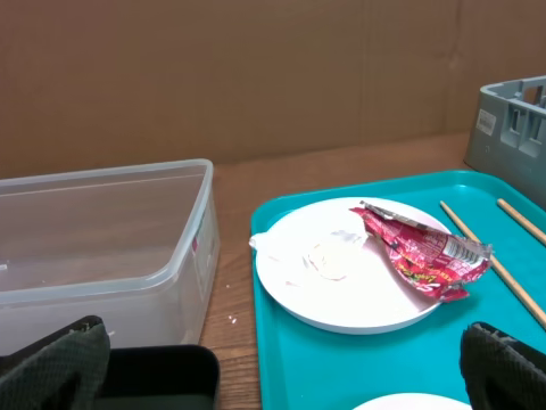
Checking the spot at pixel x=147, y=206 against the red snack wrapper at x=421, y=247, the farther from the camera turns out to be the spot at pixel x=147, y=206.
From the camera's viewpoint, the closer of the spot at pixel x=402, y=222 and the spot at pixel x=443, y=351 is the spot at pixel x=443, y=351.
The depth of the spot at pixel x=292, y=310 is 29 cm.
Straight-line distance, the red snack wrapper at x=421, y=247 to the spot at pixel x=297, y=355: 14 cm.
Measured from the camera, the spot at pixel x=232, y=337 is 31 cm away.
